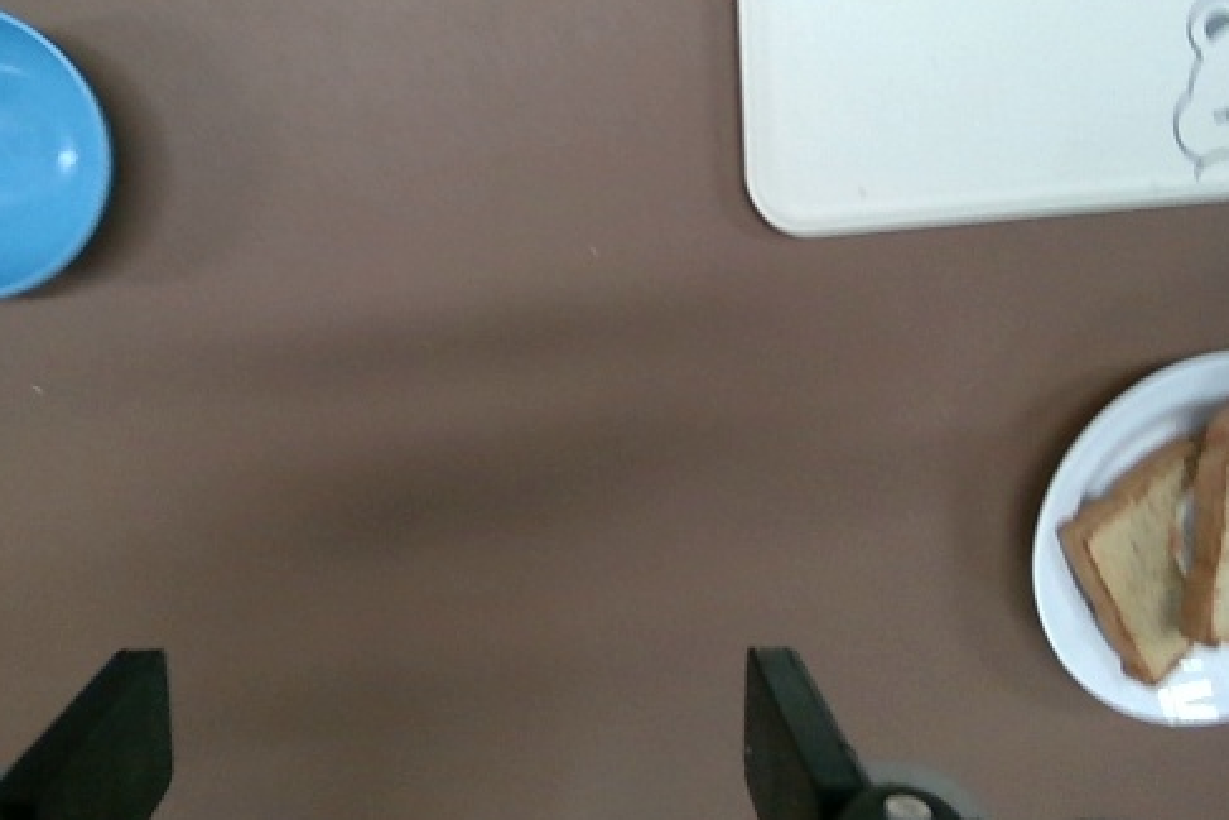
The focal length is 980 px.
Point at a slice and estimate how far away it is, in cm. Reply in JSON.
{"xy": [1116, 538], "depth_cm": 53.9}
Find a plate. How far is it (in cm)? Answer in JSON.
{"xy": [1217, 685], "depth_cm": 56.8}
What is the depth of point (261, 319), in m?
0.512
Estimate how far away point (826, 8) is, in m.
0.508
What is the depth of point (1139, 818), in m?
0.611
